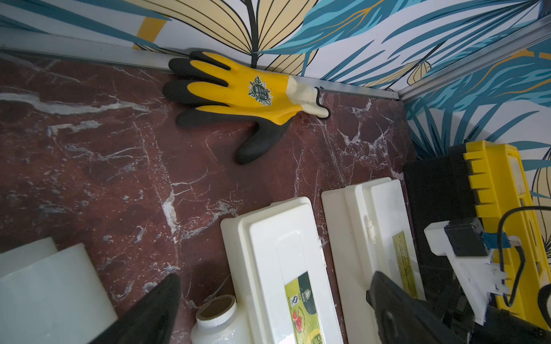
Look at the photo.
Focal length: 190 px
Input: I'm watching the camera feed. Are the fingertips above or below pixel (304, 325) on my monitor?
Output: Above
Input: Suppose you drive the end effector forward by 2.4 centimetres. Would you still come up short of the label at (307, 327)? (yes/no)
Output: Yes
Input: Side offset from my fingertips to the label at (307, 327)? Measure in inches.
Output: 1.2 inches right
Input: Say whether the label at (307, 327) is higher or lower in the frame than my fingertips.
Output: Lower
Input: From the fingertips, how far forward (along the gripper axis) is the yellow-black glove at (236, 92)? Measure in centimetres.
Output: Approximately 21.5 centimetres
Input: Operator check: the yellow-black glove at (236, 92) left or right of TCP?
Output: Left
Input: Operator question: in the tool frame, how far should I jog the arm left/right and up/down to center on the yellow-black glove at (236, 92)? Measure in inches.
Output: 2.0 inches left / 2.4 inches up
